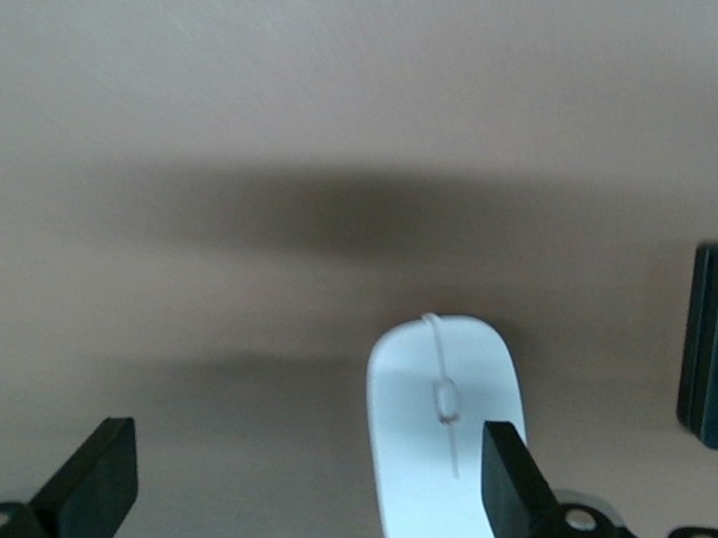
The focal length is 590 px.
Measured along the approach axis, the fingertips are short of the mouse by 2.4 in.
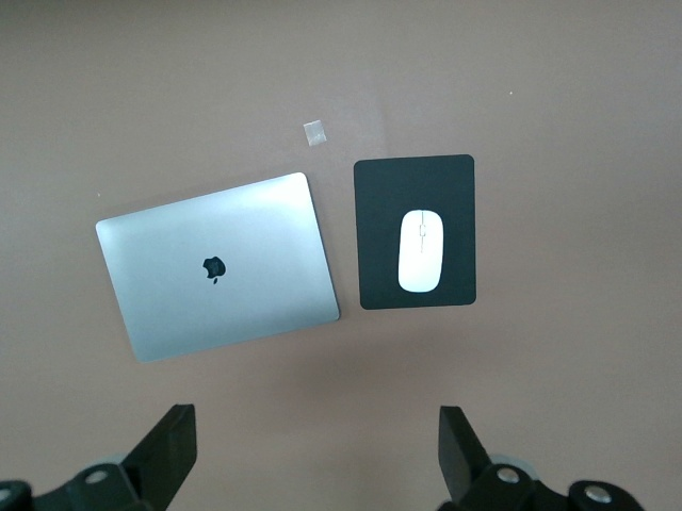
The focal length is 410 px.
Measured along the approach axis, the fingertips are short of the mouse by 16.1 in.
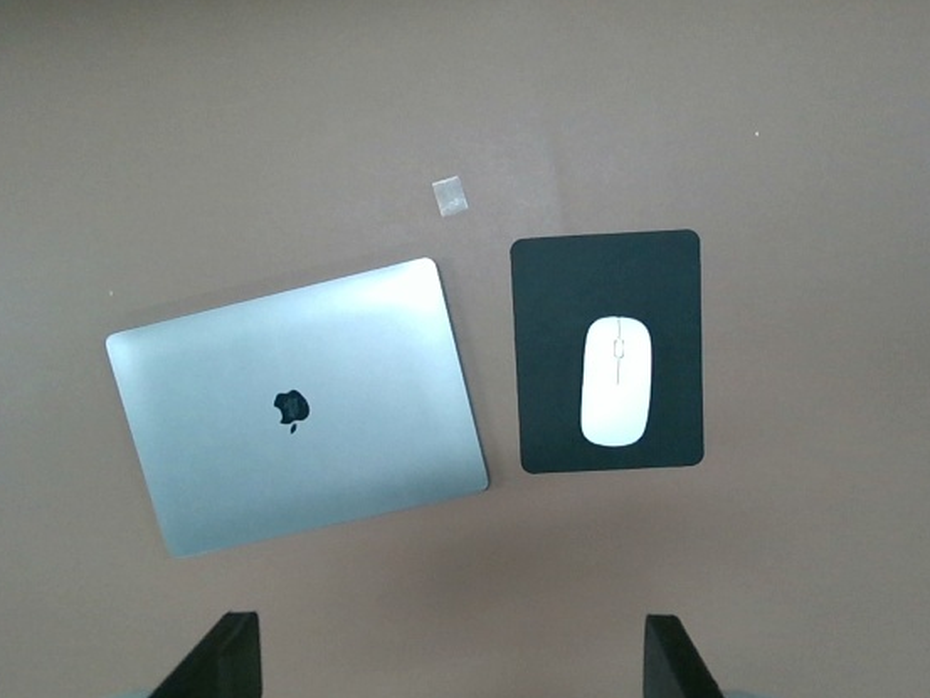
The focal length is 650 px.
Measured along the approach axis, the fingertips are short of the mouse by 16.1 in.
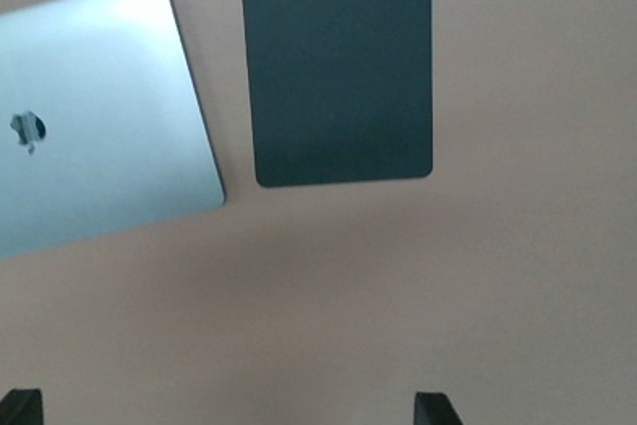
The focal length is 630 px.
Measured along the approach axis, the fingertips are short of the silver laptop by 15.8 in.
